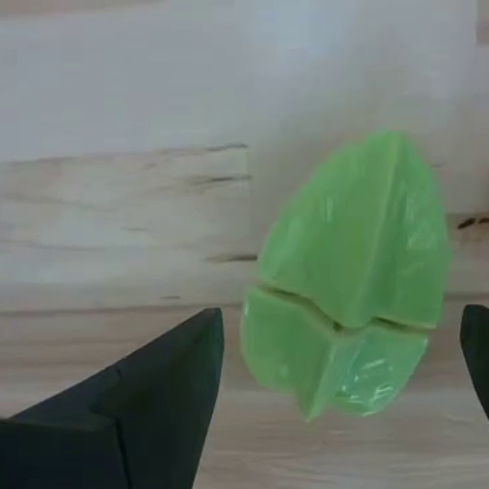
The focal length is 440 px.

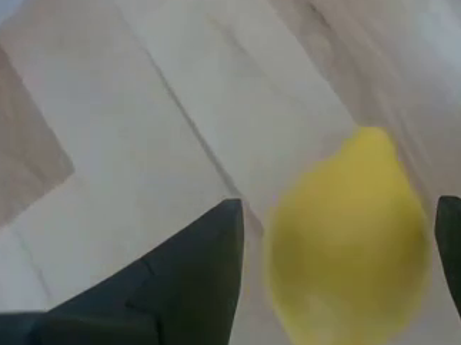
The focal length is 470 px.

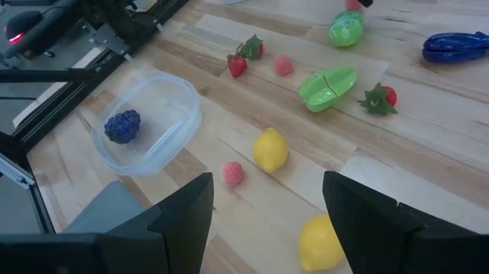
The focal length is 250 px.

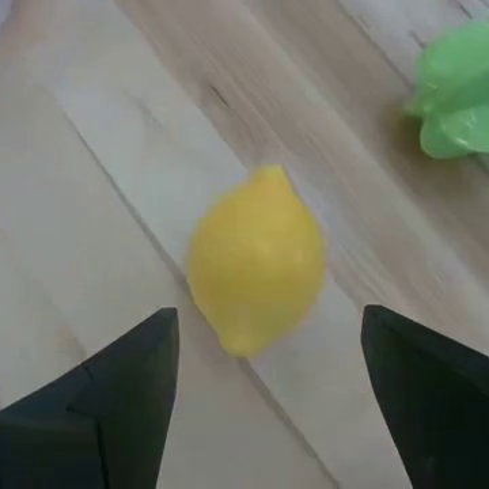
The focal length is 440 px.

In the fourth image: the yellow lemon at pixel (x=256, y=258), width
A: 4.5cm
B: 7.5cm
A: 4.5cm

